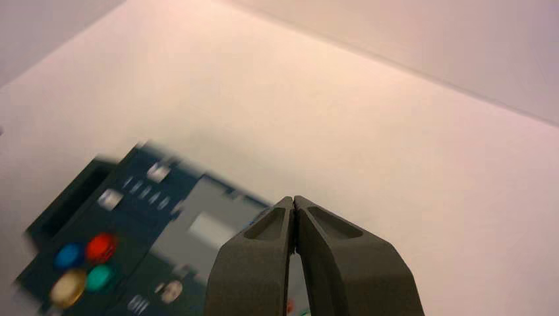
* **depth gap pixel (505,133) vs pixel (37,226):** 13.4 cm.
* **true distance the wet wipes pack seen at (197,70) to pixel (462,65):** Not in frame.
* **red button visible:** Yes.
